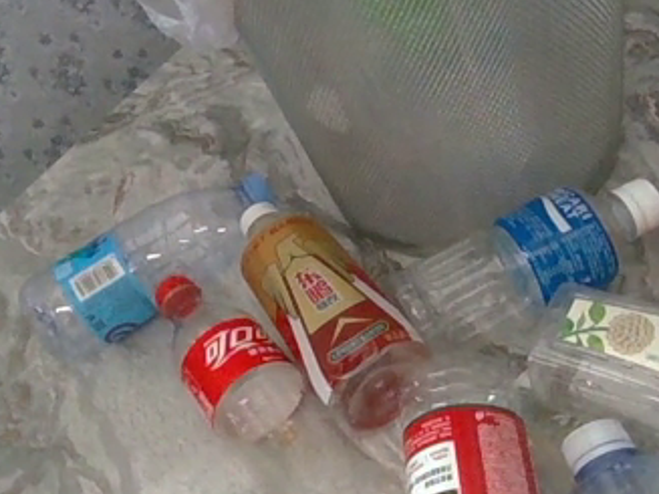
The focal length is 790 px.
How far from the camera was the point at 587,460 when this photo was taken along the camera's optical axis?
0.381m

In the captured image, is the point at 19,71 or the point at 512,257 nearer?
the point at 512,257

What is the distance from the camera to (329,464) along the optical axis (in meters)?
0.465

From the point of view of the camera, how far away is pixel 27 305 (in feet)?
1.817

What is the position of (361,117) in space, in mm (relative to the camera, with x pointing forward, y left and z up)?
(446, -18, 73)

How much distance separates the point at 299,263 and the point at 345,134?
0.083m

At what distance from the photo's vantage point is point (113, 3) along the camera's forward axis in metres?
0.814

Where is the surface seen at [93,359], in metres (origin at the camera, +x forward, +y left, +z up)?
(0.580, 0.177, -0.085)

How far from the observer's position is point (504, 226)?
0.458m

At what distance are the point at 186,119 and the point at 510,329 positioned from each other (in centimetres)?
40.7

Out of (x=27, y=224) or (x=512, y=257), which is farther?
(x=27, y=224)

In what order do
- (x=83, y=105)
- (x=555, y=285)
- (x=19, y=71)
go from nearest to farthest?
(x=555, y=285) → (x=19, y=71) → (x=83, y=105)

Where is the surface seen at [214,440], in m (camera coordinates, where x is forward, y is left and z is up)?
(0.501, 0.074, -0.124)

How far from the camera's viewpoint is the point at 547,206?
45.3 centimetres

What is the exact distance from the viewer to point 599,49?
44.9cm

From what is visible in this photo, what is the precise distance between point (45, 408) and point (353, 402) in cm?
25.8

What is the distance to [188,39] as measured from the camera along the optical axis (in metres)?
0.446

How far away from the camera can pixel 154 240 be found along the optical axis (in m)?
0.553

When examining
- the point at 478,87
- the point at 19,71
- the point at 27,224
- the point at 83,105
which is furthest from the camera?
the point at 83,105

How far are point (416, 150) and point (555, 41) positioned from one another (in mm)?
93

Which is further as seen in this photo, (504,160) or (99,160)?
(99,160)

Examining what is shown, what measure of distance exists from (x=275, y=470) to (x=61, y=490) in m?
0.154

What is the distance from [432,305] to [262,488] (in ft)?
0.492
